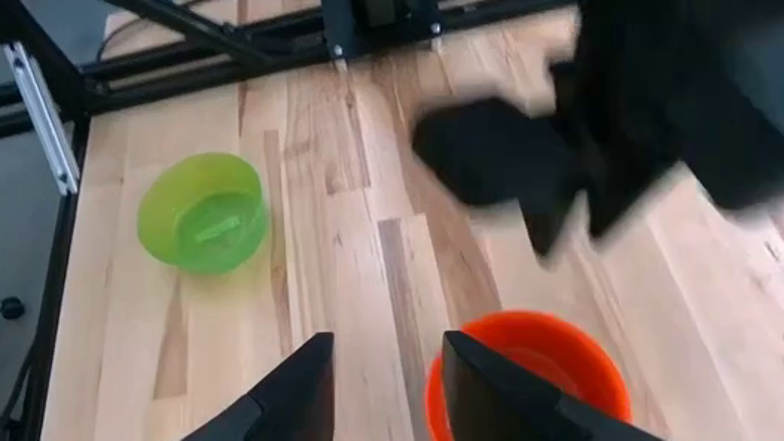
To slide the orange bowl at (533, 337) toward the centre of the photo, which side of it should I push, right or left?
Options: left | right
right

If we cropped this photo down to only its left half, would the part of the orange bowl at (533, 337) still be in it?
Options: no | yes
no

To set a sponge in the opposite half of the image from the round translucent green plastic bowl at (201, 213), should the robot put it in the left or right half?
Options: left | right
right

